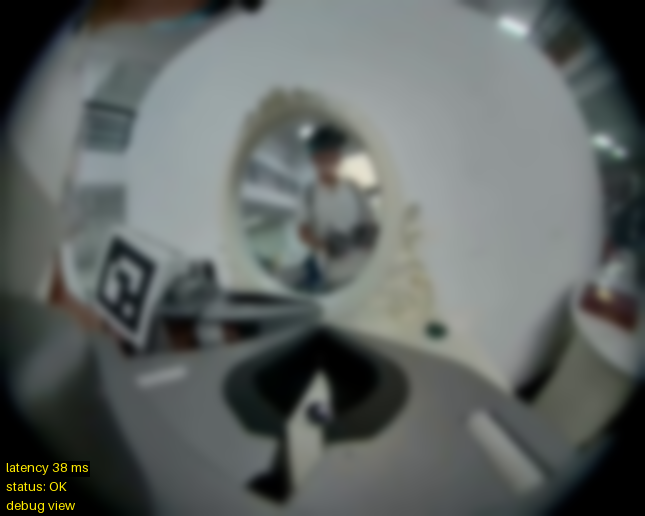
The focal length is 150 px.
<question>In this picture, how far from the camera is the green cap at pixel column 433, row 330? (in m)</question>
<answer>0.311</answer>
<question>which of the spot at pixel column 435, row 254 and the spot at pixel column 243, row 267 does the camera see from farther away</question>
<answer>spot at pixel column 243, row 267</answer>
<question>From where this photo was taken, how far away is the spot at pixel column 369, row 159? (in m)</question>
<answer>0.344</answer>
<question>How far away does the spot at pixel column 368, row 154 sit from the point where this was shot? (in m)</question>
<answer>0.326</answer>
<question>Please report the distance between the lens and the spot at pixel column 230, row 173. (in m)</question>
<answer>0.426</answer>
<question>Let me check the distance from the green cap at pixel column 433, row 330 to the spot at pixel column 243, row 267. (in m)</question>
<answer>0.591</answer>
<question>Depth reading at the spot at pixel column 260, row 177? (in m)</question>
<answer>0.453</answer>
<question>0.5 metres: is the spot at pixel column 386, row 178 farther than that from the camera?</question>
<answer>No</answer>
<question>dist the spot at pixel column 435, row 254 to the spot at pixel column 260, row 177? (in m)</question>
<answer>0.565</answer>
